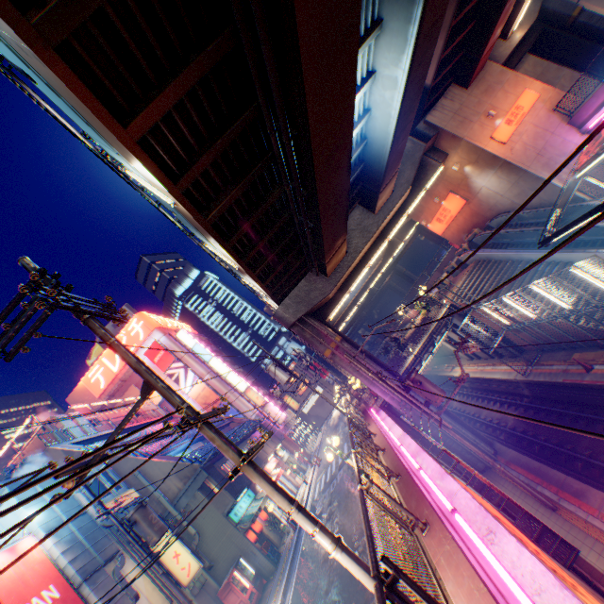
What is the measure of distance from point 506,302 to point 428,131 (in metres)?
13.0

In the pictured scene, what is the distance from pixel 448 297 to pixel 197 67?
73.0 feet

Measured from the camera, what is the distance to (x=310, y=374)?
120 ft

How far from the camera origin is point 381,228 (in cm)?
2130

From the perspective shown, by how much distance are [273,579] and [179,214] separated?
19507mm

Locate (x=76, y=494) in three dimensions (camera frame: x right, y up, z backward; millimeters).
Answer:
(-11378, -9756, -15266)

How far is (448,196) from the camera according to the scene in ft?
84.4

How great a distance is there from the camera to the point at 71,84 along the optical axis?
4.46 meters

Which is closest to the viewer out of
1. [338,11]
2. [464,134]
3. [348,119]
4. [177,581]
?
[338,11]

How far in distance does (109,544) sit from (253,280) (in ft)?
45.8

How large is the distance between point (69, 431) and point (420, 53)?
105 feet

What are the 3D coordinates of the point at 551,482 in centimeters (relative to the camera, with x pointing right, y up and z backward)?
(1053, -763, -1274)

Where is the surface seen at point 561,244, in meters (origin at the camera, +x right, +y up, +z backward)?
(2.12, 0.47, -2.47)

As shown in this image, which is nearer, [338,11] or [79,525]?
[338,11]

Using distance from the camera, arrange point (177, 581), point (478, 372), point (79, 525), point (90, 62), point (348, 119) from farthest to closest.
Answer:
point (478, 372)
point (177, 581)
point (79, 525)
point (348, 119)
point (90, 62)

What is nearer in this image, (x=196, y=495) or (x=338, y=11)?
(x=338, y=11)

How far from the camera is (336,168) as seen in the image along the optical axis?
34.6 ft

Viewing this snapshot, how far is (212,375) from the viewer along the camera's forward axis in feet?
141

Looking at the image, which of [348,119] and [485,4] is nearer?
[348,119]

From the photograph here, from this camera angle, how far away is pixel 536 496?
1197 cm

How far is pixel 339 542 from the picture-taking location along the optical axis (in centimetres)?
429

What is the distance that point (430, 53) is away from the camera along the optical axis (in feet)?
37.5

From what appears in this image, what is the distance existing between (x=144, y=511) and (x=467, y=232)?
102ft
